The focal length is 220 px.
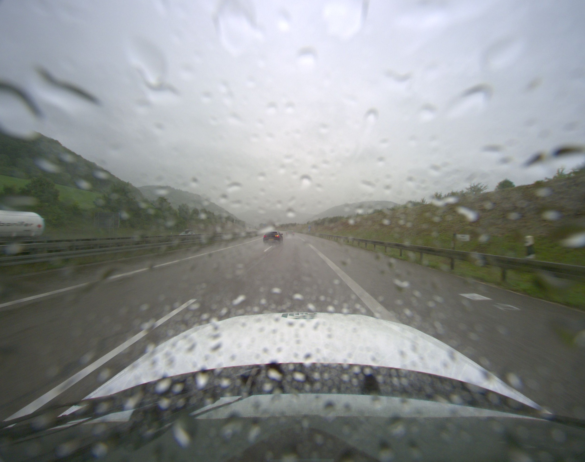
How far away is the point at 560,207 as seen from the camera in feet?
34.8

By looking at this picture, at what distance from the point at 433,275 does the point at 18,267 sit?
1466 centimetres

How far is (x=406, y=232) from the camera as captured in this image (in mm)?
20462

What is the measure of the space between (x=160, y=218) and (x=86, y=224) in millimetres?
20925

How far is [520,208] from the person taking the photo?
12.9 m

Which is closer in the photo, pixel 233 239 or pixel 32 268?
pixel 32 268

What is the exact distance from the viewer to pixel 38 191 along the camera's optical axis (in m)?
33.9

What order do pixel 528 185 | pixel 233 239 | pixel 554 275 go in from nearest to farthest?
pixel 554 275
pixel 528 185
pixel 233 239

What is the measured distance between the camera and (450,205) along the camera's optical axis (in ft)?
68.9

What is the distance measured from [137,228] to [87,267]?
146 ft

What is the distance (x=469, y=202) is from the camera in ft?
61.6

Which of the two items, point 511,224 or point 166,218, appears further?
point 166,218

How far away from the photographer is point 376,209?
2109 inches

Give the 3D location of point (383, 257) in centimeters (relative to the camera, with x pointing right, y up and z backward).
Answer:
(454, -141, -1143)

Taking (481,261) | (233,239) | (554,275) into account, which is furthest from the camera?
(233,239)

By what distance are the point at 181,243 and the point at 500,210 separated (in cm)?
2392

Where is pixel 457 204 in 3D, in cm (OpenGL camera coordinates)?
(1461, 222, -1992)

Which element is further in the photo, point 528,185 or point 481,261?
point 528,185

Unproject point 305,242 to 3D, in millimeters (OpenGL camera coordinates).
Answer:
(3192, -4432, -77039)

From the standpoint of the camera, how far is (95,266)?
1105 cm

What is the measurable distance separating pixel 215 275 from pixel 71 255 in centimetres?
772

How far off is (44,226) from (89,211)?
85.1 ft

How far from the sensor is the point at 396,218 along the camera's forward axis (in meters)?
28.9
